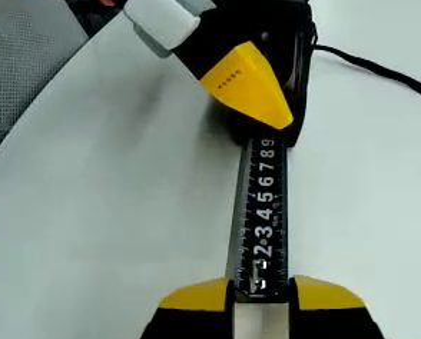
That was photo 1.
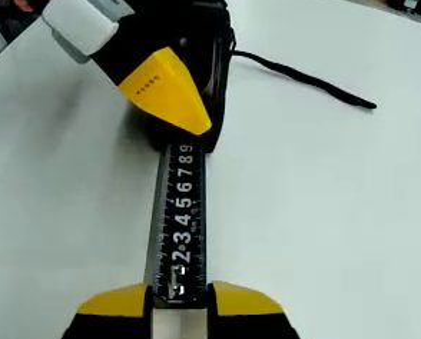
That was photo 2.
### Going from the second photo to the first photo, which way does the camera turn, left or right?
Left.

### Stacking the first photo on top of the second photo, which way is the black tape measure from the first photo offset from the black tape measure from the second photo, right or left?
Right.

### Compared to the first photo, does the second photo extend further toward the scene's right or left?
Right.

